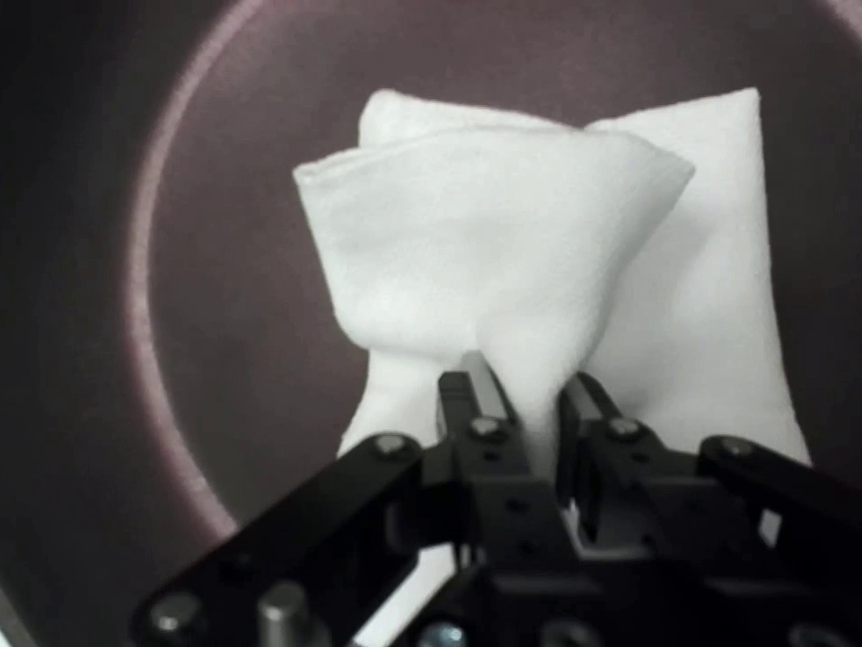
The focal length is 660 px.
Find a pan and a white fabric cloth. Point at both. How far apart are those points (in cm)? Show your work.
Pan: pixel (136, 367), depth ≈ 21.3 cm
White fabric cloth: pixel (523, 243), depth ≈ 14.8 cm
Gap in the image plane ≈ 11.6 cm
Depth gap = 21.3 - 14.8 = 6.5 cm
Straight-line distance = sqrt(gap in the image plane^2 + depth gap^2) = sqrt(11.6^2 + 6.5^2) = 13.3 cm
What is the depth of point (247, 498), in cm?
21.4
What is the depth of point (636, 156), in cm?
13.8
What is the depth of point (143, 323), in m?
0.214
